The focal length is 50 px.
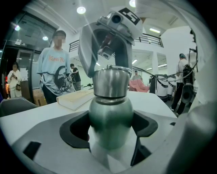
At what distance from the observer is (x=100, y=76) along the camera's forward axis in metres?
0.07

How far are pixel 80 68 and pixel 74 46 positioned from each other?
1.87 m

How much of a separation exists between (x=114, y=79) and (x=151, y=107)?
0.778 ft

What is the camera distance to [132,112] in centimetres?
7.7

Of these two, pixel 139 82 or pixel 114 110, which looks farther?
pixel 139 82

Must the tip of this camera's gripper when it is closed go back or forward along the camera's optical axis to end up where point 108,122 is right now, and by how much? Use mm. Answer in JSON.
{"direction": "back", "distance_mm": 47}

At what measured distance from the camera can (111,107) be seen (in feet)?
0.22

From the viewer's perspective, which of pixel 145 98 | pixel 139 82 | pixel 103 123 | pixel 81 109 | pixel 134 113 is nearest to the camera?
pixel 103 123

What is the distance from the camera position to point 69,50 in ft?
8.22

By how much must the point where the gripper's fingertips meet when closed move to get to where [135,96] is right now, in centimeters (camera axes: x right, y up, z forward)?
(17.3, -1.6, 22.1)

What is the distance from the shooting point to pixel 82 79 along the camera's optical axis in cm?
434.5

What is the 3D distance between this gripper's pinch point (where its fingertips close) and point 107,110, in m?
0.05

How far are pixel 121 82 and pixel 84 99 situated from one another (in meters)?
0.25

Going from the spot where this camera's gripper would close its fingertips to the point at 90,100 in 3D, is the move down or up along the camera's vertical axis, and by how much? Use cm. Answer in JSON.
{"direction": "down", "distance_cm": 2.9}

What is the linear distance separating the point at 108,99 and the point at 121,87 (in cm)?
2.4

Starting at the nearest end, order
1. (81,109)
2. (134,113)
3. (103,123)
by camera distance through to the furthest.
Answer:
(103,123), (134,113), (81,109)

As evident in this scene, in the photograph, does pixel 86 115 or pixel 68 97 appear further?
pixel 68 97

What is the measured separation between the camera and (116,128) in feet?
0.21

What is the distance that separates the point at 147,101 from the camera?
24.2 cm

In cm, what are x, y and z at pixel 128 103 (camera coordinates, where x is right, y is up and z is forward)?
(3.0, -2.7, 7.7)

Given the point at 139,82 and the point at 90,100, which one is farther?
the point at 139,82

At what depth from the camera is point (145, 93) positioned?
36.8 cm

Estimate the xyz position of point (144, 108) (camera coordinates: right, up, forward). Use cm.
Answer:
(14.8, -9.3, 18.6)

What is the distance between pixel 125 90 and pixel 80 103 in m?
0.23

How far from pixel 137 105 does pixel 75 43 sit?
172.61 inches

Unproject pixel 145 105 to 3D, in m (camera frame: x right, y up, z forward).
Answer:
(0.169, -0.089, 0.205)

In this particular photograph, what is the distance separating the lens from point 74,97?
21.2cm
